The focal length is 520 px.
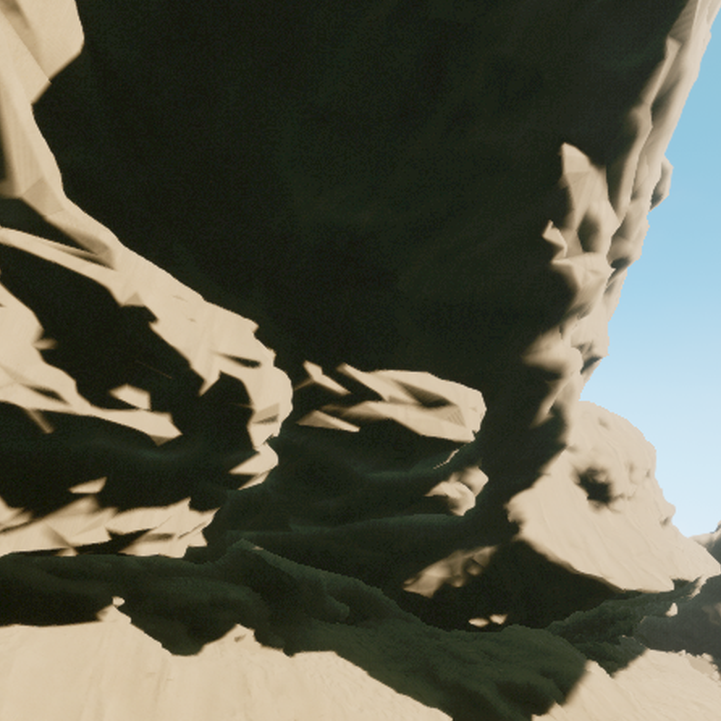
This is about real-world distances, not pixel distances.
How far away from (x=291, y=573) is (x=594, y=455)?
33430 mm

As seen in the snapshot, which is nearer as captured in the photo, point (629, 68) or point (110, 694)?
point (110, 694)

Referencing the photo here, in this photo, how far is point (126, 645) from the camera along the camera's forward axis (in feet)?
42.4

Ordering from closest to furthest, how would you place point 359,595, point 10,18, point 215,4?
point 10,18 < point 215,4 < point 359,595

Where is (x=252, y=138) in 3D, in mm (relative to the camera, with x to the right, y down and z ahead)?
(-3267, -6937, 16609)

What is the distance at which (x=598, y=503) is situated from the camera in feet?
83.8

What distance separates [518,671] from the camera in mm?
22158

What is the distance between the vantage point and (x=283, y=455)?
17671 mm

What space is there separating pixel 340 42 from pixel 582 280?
12371 millimetres

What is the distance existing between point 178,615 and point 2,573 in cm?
600

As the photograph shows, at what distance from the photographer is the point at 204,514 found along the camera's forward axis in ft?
47.8

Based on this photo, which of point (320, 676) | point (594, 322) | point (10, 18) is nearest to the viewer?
point (10, 18)

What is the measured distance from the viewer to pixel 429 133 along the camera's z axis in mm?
17372

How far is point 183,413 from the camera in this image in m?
12.5

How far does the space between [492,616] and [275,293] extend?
14.5m

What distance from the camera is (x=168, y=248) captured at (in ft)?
46.9

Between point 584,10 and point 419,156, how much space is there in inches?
295

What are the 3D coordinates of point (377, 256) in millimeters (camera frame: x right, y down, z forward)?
(711, -3866, 19246)

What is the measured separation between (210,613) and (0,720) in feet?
26.5

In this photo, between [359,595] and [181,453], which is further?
[359,595]

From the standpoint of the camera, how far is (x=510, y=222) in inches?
762

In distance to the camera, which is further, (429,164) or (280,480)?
(280,480)

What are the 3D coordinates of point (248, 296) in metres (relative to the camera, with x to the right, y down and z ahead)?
(-3.58, -2.09, 17.41)
